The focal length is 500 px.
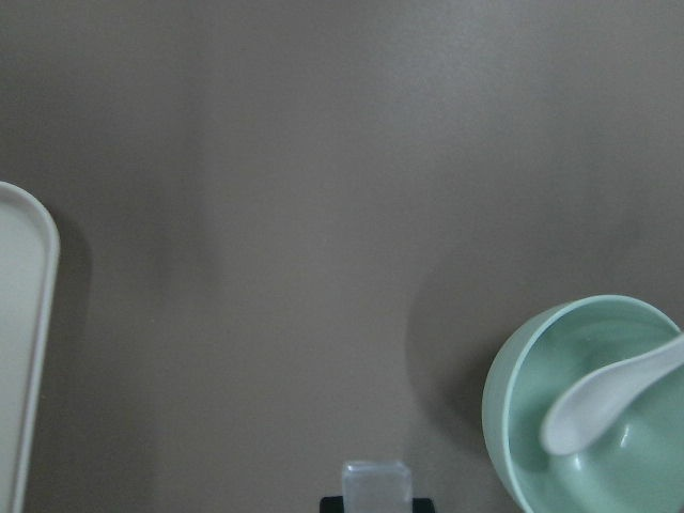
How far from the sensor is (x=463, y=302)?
0.310 meters

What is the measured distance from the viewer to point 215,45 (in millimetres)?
287

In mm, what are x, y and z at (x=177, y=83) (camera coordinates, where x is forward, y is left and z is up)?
(282, 94, 100)

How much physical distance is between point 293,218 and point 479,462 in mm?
189

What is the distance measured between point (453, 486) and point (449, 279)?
12.8cm

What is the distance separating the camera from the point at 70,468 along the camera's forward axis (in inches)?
10.48

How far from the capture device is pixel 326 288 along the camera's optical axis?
11.61 inches

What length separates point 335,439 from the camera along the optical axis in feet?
0.962

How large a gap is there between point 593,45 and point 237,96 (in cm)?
23.9

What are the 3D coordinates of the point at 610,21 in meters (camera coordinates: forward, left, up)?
(0.335, -0.182, 0.161)

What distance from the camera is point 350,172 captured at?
29.9 cm

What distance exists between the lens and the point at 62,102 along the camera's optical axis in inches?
10.69

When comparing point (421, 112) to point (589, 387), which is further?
point (421, 112)

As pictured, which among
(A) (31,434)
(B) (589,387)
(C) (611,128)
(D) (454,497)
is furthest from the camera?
(C) (611,128)

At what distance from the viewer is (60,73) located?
0.892ft

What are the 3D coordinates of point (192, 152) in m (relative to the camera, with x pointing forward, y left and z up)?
(0.283, 0.085, 0.061)

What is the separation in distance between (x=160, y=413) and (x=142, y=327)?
0.159 ft

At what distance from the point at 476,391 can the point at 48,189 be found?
27.4cm

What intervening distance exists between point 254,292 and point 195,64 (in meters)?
0.135

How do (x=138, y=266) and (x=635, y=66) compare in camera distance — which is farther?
(x=635, y=66)

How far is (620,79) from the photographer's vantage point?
33.6 centimetres

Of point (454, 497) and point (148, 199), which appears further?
point (454, 497)

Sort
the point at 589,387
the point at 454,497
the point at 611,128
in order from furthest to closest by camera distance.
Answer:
the point at 611,128 → the point at 454,497 → the point at 589,387
